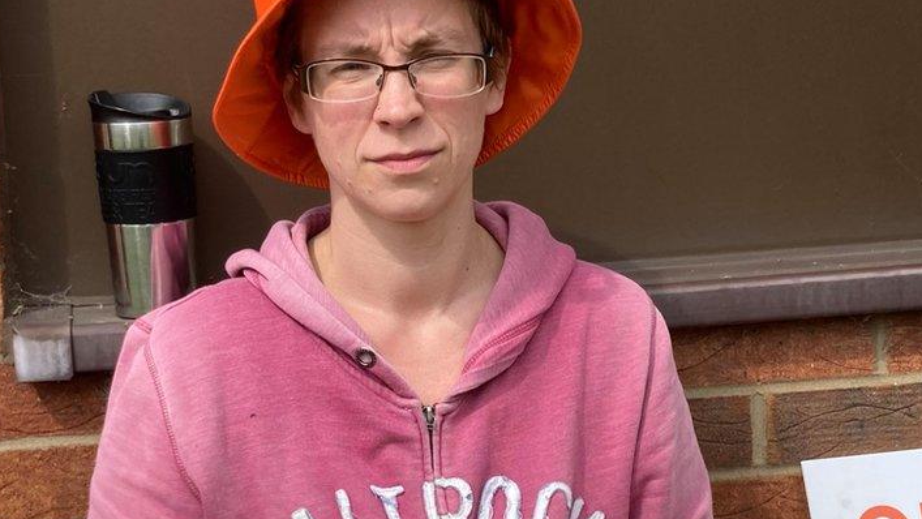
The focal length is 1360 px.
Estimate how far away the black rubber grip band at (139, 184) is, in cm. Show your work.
Edges: (96, 182), (196, 182)
True size ≈ 16.1 cm
Size in pixels = 196 − 96 = 100 px
Depth = focal length × true size / size in pixels = 1360 × 16.1 / 100 = 219.0 cm
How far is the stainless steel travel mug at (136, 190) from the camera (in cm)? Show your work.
Edges: (137, 92), (160, 306)
True size ≈ 34.9 cm
Size in pixels = √((160 − 137)² + (306 − 92)²) = 215 px
Depth = focal length × true size / size in pixels = 1360 × 34.9 / 215 = 220.8 cm
